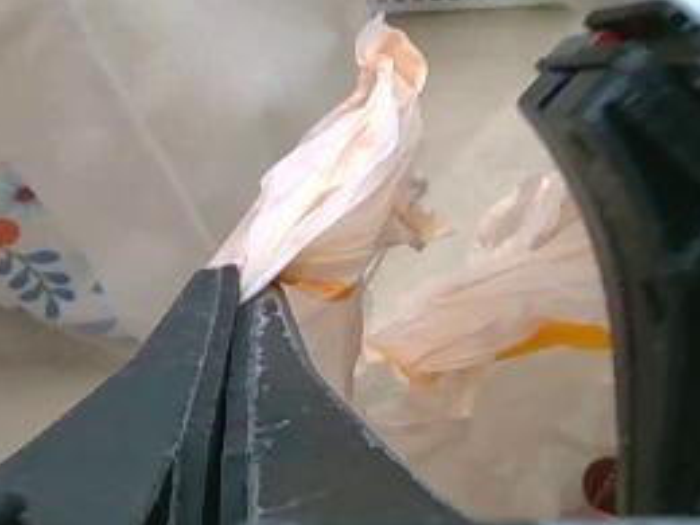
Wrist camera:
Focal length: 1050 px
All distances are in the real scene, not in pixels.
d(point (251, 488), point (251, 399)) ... 2.1 cm
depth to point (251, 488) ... 8.0 cm
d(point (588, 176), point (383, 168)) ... 8.3 cm
